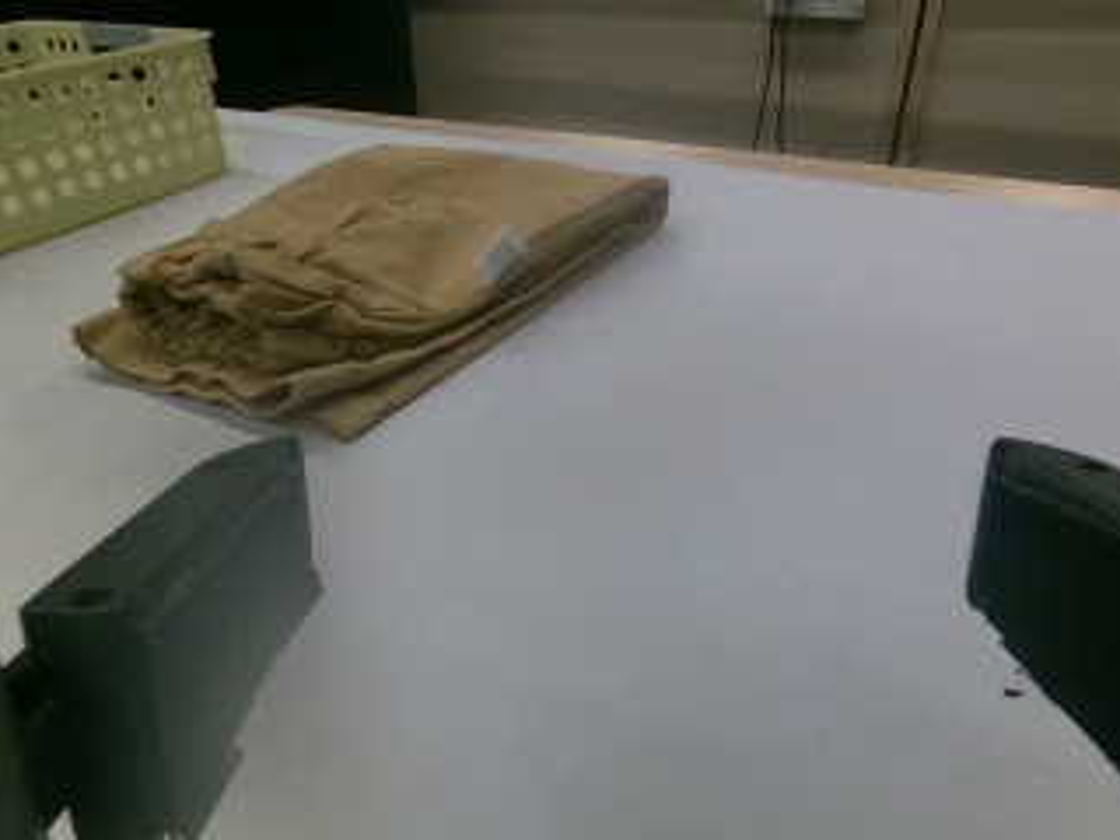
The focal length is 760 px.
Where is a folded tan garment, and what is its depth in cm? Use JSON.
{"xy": [369, 271], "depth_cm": 28.7}
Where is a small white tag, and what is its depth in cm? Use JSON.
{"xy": [502, 257], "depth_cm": 29.2}
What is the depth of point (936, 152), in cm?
138.1
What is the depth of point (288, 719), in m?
0.168
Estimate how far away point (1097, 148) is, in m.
1.272
